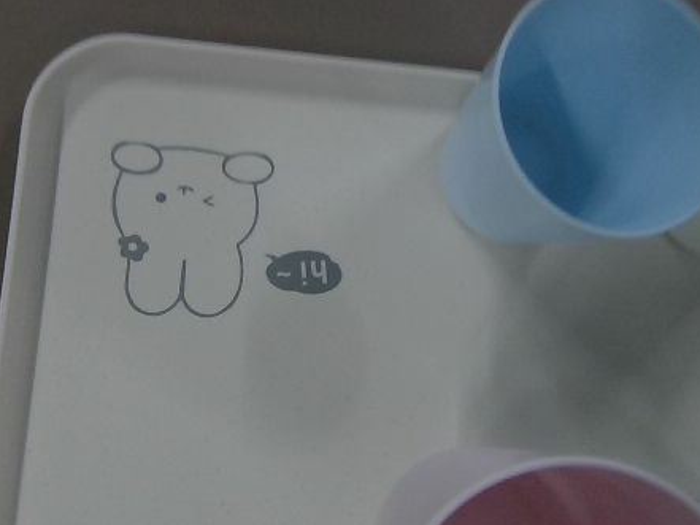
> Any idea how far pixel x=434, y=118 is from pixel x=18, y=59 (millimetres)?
165
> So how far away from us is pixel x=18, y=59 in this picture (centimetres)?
27.5
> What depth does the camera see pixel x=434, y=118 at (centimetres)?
30.3
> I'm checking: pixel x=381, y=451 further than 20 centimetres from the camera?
Yep
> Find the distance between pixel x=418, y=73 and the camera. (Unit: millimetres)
295
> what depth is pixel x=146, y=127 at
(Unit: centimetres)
27.9
